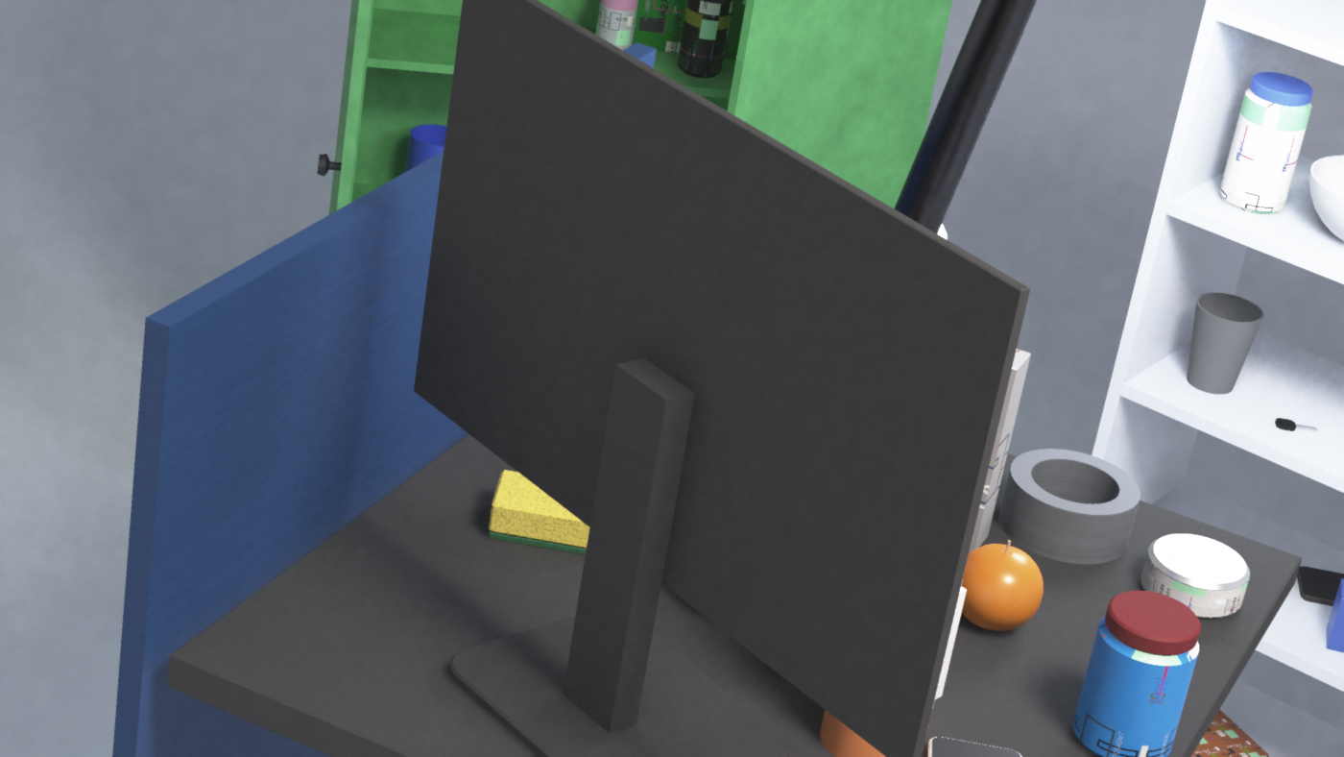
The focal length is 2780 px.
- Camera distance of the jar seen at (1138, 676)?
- Around 2.02 m
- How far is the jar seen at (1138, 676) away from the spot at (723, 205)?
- Around 0.49 m
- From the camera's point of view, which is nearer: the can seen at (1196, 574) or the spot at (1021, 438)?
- The can seen at (1196, 574)
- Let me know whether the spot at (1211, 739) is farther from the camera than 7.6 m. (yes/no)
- No
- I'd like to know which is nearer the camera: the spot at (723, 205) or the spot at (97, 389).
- The spot at (723, 205)
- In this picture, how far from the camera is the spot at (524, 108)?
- Around 1.97 m
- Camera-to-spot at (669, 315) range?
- Around 1.88 m
